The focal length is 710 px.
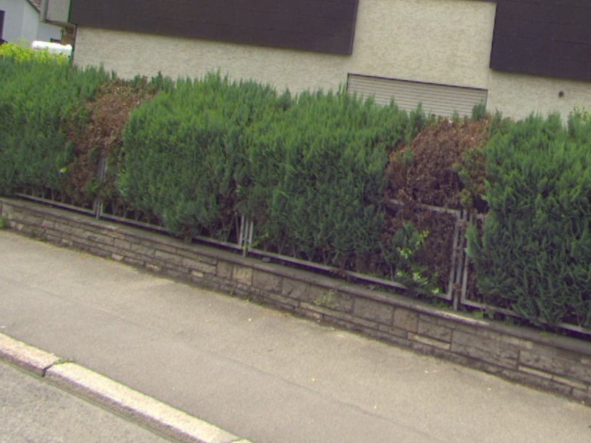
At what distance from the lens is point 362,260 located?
5.58m

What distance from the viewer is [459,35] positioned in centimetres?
1103

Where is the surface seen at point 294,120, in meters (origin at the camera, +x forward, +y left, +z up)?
(6.14, 0.00, 0.83)

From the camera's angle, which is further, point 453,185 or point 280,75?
point 280,75

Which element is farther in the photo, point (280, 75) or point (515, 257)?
point (280, 75)

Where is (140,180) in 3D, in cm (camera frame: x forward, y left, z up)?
(706, 141, 39)

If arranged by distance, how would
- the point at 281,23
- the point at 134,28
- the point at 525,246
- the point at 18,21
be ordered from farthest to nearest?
the point at 18,21 → the point at 134,28 → the point at 281,23 → the point at 525,246

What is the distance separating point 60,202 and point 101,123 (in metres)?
1.26

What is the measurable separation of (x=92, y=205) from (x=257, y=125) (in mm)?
2374

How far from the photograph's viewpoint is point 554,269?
4.51 metres

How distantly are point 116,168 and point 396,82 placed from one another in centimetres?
561

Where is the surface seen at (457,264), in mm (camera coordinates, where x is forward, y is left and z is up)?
(5012, -1153, -298)

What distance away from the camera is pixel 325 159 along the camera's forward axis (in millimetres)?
5701

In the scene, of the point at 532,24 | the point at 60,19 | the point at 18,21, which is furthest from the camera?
the point at 18,21

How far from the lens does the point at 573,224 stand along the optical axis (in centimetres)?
442

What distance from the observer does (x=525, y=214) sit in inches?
183

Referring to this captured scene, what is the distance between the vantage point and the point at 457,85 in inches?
438

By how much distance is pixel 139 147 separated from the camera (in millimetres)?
7042

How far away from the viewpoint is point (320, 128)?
19.2ft

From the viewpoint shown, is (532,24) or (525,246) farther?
(532,24)

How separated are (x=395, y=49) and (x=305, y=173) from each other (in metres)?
6.35

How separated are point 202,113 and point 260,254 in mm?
1448

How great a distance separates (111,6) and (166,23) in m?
1.16
